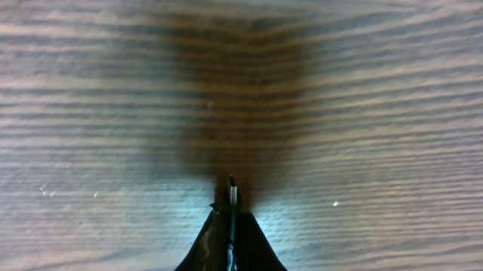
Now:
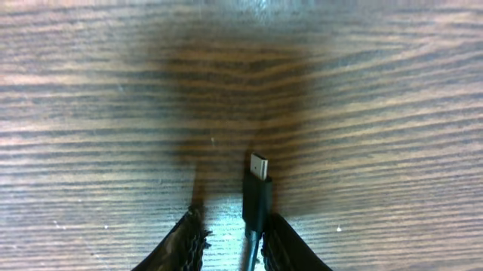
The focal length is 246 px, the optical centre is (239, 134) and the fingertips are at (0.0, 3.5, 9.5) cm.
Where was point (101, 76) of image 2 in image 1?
[90, 29]
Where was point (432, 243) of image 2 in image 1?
[427, 220]
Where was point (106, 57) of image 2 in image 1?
[96, 8]
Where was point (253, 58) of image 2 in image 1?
[255, 16]
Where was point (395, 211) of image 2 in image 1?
[393, 187]
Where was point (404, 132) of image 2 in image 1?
[410, 104]
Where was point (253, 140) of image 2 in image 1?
[253, 107]
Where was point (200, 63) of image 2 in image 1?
[199, 20]
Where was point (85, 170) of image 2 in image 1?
[73, 134]
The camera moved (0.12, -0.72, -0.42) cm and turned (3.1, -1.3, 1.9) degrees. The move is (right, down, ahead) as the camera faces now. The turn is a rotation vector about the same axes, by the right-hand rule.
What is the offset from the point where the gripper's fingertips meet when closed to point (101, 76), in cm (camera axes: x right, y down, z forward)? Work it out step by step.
Same point in image 1: (90, 29)
Lens distortion: small
Without the rotation = (90, 29) rotated by (-3.1, 1.3, -1.9) degrees = (97, 50)
Shift in y = 50 - 76 = -26 px
Pixels from centre = 50 - 134 = -84 px
Depth = (focal length * move down - pixels from centre * move ahead) / shift = (246 * (-0.72) - (-84) * (-0.42)) / (-26) = (-177.12 - 35.28) / (-26) = -212.4 / (-26) = 8.2 cm
Right of the camera = (x - centre x) * depth / focal length = (101 - 239) * 8.2 / 246 = -4.6 cm
Down from the camera = (y - centre y) * depth / focal length = (76 - 134) * 8.2 / 246 = -1.9 cm
Offset = (right, down, depth) - fingertips = (-4.6, -1.9, 8.2) - (0.0, 3.5, 9.5) = (-4.6, -5.4, -1.3) cm
Is that point where the fingertips would close? no
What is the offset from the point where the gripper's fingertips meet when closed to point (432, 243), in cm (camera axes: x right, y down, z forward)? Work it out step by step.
Same point in image 1: (427, 220)
Lens distortion: small
Without the rotation = (427, 220) rotated by (-3.1, 1.3, -1.9) degrees = (443, 230)
Shift in y = 230 - 243 = -13 px
Pixels from centre = 230 - 134 = 96 px
Depth = (focal length * move down - pixels from centre * move ahead) / shift = (246 * (-0.72) - 96 * (-0.42)) / (-13) = (-177.12 - (-40.32)) / (-13) = -136.8 / (-13) = 10.5 cm
Right of the camera = (x - centre x) * depth / focal length = (432 - 239) * 10.5 / 246 = 8.2 cm
Down from the camera = (y - centre y) * depth / focal length = (243 - 134) * 10.5 / 246 = 4.7 cm
Offset = (right, down, depth) - fingertips = (8.2, 4.7, 10.5) - (0.0, 3.5, 9.5) = (8.2, 1.2, 1.0) cm
Is that point where the fingertips would close? no
